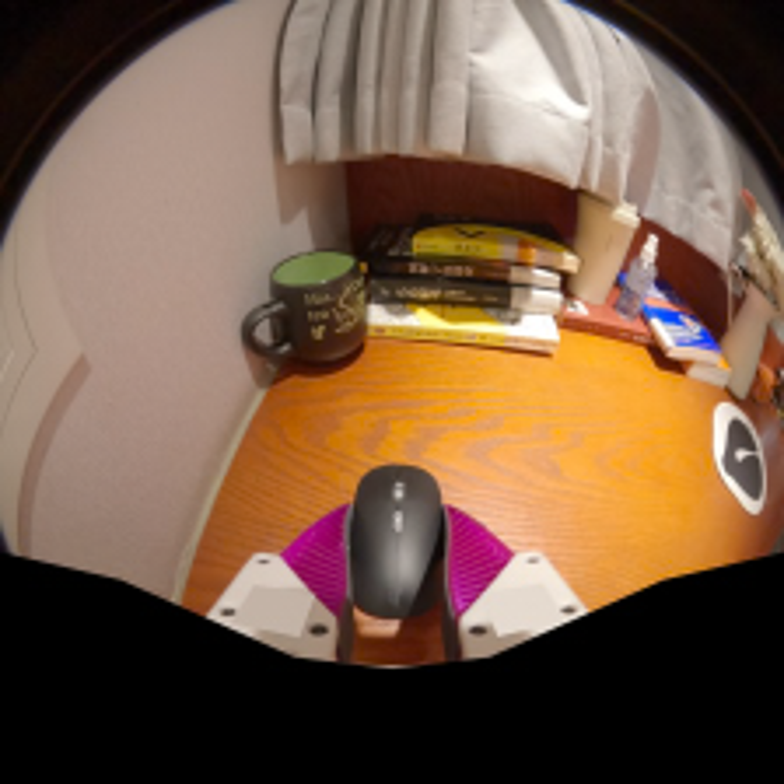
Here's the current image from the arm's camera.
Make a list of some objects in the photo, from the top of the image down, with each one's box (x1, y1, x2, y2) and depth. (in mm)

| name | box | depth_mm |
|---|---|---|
| beige paper cup | [567, 192, 640, 304] | 270 |
| book | [413, 220, 581, 273] | 318 |
| book | [360, 224, 560, 290] | 340 |
| black mug | [242, 252, 368, 364] | 241 |
| book | [368, 276, 564, 315] | 329 |
| book | [560, 287, 654, 346] | 325 |
| book | [368, 304, 560, 354] | 315 |

